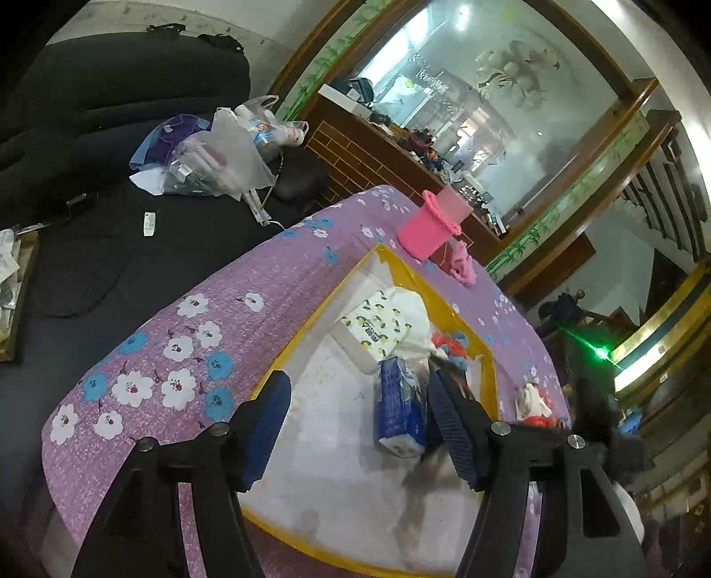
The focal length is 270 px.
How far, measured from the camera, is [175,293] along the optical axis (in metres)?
0.483

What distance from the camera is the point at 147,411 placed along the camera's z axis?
0.109 meters

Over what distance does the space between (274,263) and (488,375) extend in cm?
29.4

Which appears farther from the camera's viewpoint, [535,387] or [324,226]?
[535,387]

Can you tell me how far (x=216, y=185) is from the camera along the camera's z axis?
68.6cm

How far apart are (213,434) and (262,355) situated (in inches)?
4.57

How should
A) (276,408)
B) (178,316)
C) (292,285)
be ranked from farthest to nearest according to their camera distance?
1. (292,285)
2. (178,316)
3. (276,408)

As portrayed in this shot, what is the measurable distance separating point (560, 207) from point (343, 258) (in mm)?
1383

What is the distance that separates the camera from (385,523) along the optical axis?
15.1 cm

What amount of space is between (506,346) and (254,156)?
34.42 inches

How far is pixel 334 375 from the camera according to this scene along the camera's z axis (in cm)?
21.2

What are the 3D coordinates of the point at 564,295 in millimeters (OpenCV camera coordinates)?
(2482, -52, 2620)

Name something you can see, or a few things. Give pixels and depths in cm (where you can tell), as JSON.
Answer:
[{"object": "black sofa", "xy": [111, 133]}, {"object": "pink cloth", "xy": [462, 262], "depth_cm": 58.5}, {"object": "lemon-print tissue pack", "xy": [378, 329], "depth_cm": 24.8}, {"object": "red-and-blue cloth", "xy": [453, 344], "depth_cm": 31.5}, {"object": "white-and-red soft toy", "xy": [533, 400], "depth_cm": 37.9}, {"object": "blue tissue pack", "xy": [397, 408], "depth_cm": 19.3}]

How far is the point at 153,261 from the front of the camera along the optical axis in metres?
0.476

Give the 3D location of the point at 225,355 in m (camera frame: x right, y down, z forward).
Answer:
(-0.086, 0.036, 0.164)

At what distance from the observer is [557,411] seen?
53.7cm

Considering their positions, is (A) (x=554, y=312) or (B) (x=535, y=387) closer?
(B) (x=535, y=387)

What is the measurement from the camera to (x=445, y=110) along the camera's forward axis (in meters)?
1.077
